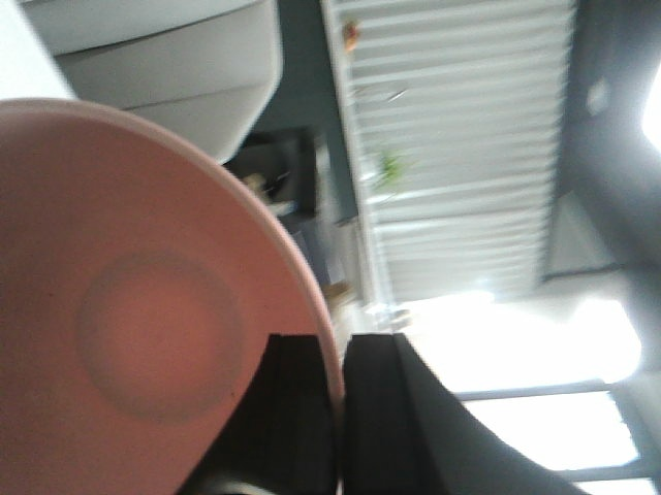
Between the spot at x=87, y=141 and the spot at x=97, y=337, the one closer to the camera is the spot at x=87, y=141.
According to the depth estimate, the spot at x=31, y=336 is 16.0 cm from the camera.
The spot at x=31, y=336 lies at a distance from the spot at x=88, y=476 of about 4.7 cm.
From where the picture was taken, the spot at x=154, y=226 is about 15.7 cm away.
